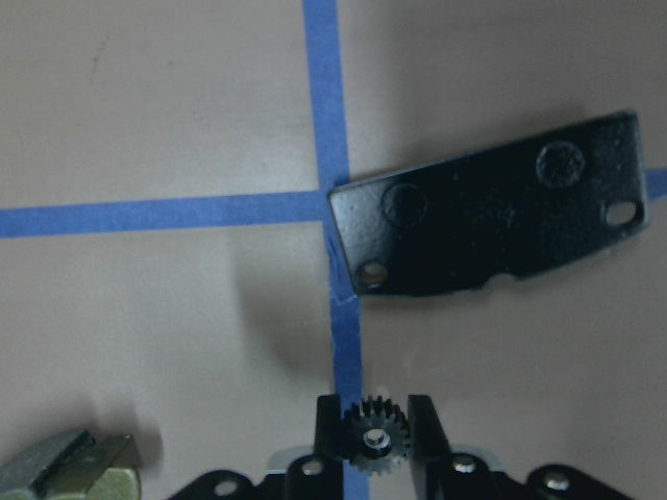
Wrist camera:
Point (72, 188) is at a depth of 16 cm.
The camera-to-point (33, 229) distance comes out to 16 cm.
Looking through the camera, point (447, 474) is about 11 cm away.
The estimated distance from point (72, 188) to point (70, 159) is 1 cm.
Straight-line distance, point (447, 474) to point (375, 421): 4 cm.
